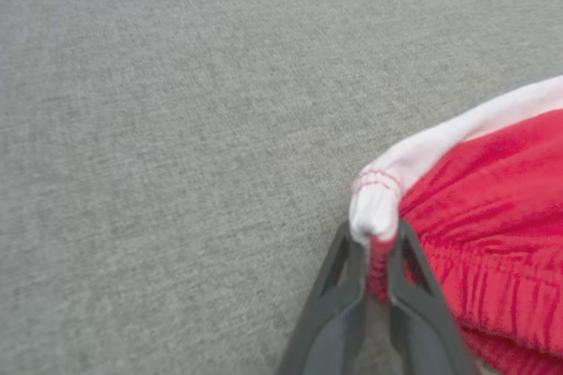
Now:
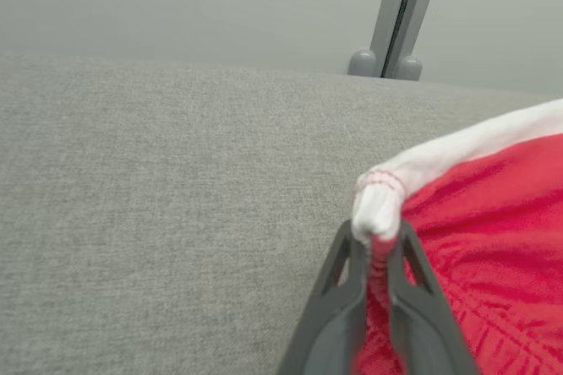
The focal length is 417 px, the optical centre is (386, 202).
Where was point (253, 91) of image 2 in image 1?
out of view
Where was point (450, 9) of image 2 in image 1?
out of view
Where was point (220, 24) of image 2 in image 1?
out of view
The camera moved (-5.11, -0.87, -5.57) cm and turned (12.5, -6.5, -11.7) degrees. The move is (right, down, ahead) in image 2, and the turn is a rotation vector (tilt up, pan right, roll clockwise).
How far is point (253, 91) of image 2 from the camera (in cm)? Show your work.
Match in image 1: out of view, so can't triangulate
Depth ≈ 24.2 cm
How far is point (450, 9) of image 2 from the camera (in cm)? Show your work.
Match in image 1: out of view, so can't triangulate
Depth ≈ 59.3 cm
